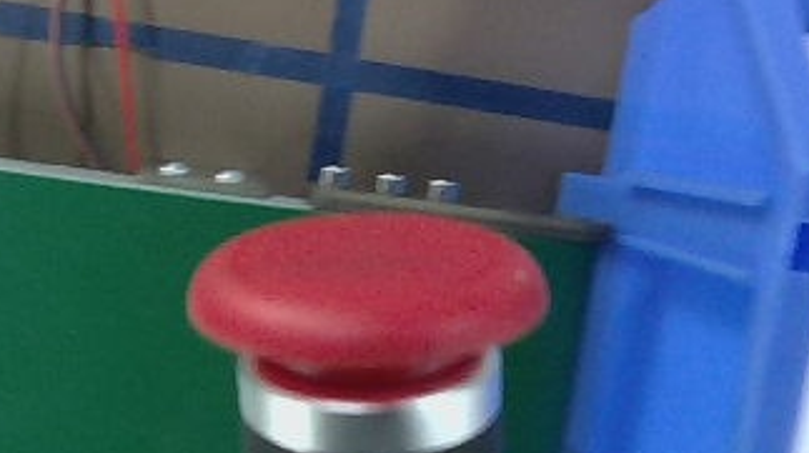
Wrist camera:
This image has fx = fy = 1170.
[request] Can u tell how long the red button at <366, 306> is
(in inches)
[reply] 1.7 in
